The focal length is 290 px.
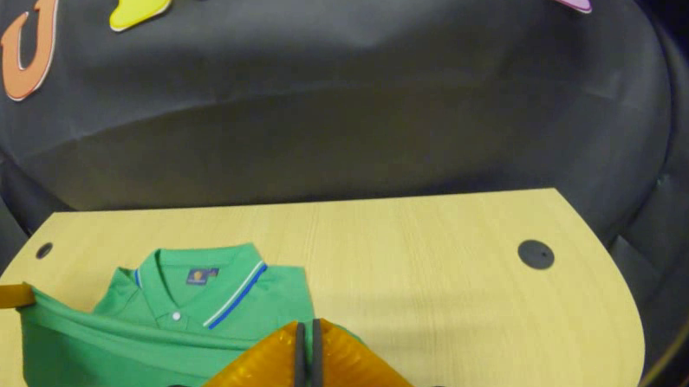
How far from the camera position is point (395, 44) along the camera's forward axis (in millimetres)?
261

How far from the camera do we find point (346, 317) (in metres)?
0.239

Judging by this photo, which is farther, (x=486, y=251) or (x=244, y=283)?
(x=486, y=251)

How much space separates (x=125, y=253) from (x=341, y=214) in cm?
33.0

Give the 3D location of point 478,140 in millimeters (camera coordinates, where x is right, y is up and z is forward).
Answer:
(183, 81, 340)

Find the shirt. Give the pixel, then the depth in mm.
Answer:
[158, 358], 162 mm

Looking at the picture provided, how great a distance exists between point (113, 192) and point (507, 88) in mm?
643

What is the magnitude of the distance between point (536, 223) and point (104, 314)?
57.7cm

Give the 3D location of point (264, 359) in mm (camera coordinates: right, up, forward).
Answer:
(-30, -77, 91)

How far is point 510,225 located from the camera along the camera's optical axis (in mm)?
329

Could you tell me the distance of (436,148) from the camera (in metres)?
0.349

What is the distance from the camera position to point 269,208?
391mm

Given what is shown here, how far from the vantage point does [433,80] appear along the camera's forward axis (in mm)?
288

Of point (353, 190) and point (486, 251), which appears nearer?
point (486, 251)

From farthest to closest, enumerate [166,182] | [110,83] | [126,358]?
[166,182] > [110,83] > [126,358]

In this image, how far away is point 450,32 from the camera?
9.79 inches

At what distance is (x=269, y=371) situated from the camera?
0.270ft

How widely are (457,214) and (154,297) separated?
0.397m
